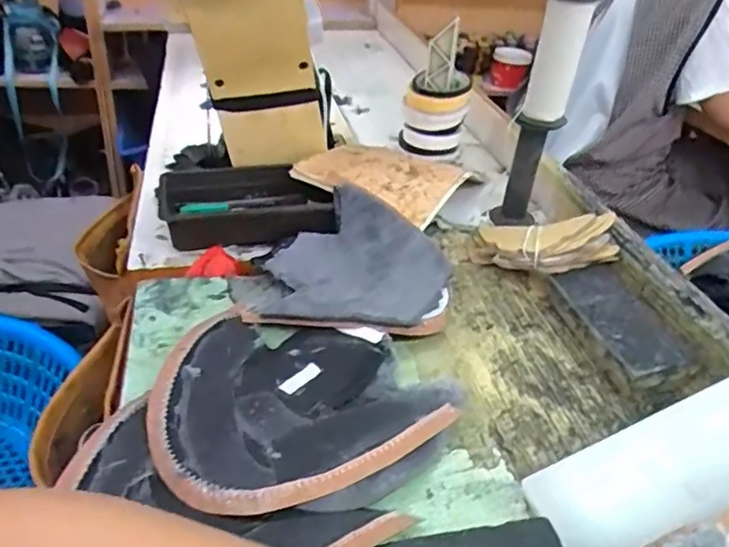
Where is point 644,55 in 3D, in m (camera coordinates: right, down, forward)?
(0.512, -0.400, 1.066)

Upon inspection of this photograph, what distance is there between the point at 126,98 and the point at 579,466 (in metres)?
1.893

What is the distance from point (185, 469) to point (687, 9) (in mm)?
1087

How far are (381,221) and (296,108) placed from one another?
7.99 inches

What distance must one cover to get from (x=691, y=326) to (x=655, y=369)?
0.065m

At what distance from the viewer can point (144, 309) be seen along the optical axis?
1.918 ft

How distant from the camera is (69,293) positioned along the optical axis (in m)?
1.033

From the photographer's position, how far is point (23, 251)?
1.078 m

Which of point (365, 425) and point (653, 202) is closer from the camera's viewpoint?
point (365, 425)

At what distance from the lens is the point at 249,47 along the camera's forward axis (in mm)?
732

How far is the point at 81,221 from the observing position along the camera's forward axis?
1.165 metres

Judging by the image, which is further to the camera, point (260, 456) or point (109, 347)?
point (109, 347)

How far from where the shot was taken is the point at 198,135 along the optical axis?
1.151 metres

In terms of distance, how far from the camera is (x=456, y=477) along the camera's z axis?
463mm

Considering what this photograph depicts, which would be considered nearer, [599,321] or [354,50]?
[599,321]

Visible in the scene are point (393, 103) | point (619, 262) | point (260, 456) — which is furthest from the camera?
point (393, 103)

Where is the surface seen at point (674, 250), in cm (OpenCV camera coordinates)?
(54.2, -4.1, 102.0)

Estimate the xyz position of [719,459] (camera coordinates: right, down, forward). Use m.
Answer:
(0.254, 0.134, 0.418)

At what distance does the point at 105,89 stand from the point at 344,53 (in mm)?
952

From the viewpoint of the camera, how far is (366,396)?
50.4 cm

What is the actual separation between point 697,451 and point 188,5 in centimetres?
64.2

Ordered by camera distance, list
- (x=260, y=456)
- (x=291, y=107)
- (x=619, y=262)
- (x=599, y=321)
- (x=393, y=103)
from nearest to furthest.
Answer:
1. (x=260, y=456)
2. (x=599, y=321)
3. (x=619, y=262)
4. (x=291, y=107)
5. (x=393, y=103)

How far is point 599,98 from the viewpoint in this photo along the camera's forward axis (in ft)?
3.767
